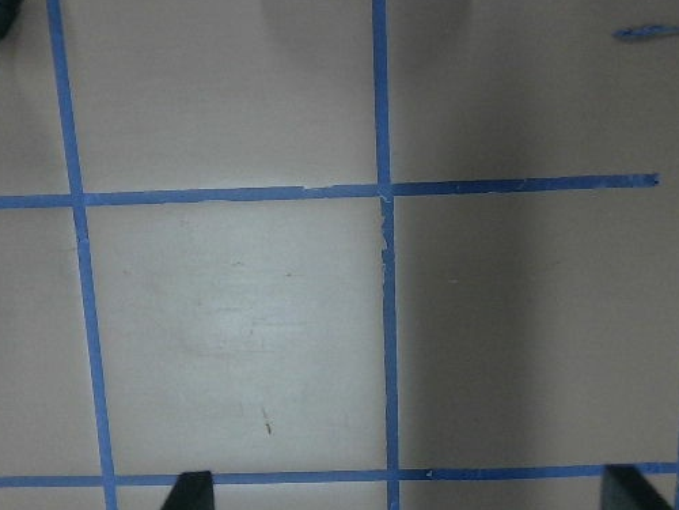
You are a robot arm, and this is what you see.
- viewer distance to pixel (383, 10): 45.7 cm
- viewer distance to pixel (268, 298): 50.4 cm
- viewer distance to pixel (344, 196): 48.5 cm
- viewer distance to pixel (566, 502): 52.6 cm
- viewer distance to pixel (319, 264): 49.7 cm
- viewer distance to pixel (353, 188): 48.4 cm
